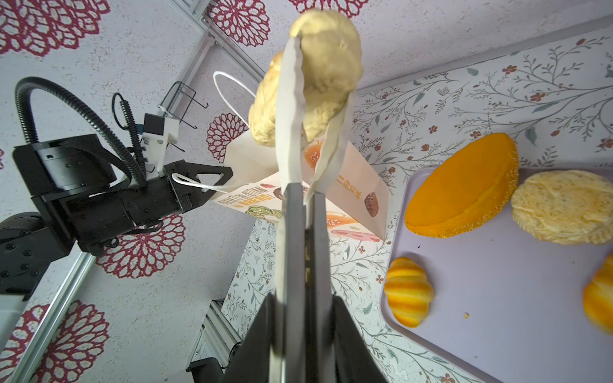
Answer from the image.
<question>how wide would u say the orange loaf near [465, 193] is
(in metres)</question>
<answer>approx. 0.098 m</answer>
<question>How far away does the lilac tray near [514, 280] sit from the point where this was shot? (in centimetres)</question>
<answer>approx. 27.7 cm</answer>
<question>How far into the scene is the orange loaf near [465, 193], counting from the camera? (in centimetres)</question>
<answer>approx. 29.8 cm</answer>
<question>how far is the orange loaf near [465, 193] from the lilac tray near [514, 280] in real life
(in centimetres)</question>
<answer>approx. 11.7 cm</answer>
